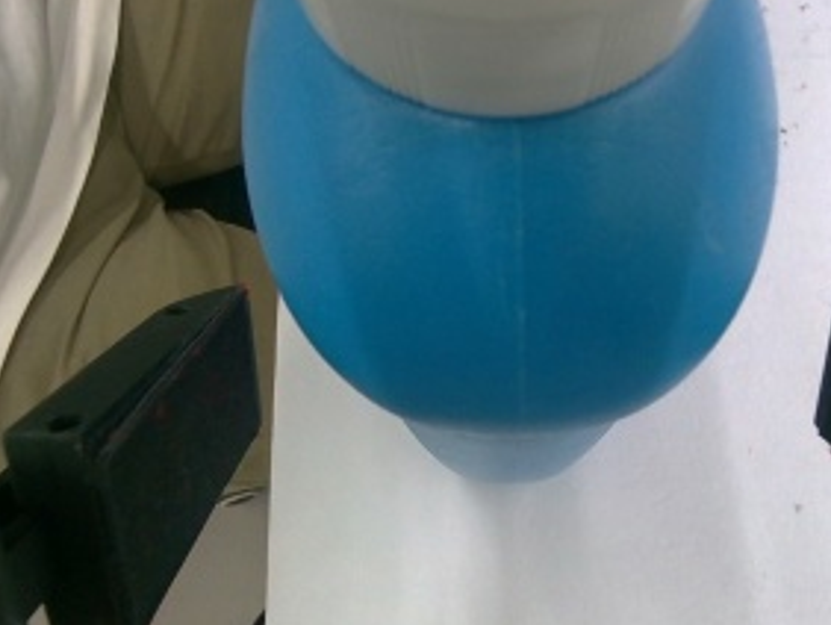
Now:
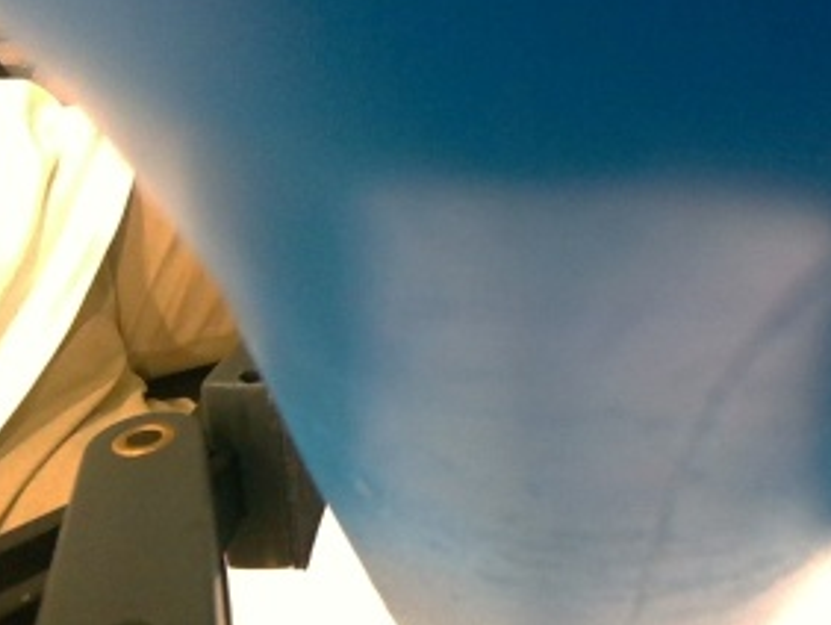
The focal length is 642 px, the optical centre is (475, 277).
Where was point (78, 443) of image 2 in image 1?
[123, 256]
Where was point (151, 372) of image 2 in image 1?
[165, 182]
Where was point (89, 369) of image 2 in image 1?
[117, 189]
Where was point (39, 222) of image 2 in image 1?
[45, 50]
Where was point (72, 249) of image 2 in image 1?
[79, 75]
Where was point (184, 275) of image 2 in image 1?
[184, 95]
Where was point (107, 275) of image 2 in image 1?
[113, 99]
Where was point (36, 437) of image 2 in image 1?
[88, 251]
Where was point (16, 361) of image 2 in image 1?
[56, 186]
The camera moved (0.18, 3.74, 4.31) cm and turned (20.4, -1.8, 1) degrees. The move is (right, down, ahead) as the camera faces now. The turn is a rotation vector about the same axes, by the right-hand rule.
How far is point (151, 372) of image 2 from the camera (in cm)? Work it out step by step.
Same point in image 1: (165, 182)
Lens distortion: small
Corrected for the turn = (165, 182) rotated by (-20.4, 1.8, -1) degrees = (186, 418)
Shift in y = 418 - 372 = 46 px
Pixels from centre = 418 - 277 = 141 px
Depth = (focal length × move down - pixels from centre × move ahead) / shift = (642 × 3.74 - 141 × 4.31) / 46 = (2401.08 - 607.71) / 46 = 1793.37 / 46 = 39.0 cm
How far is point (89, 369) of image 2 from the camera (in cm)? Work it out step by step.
Same point in image 1: (117, 189)
Lens distortion: small
Corrected for the turn = (117, 189) rotated by (-20.4, 1.8, -1) degrees = (138, 426)
Shift in y = 426 - 369 = 57 px
Pixels from centre = 426 - 277 = 149 px
Depth = (focal length × move down - pixels from centre × move ahead) / shift = (642 × 3.74 - 149 × 4.31) / 57 = (2401.08 - 642.19) / 57 = 1758.89 / 57 = 30.9 cm
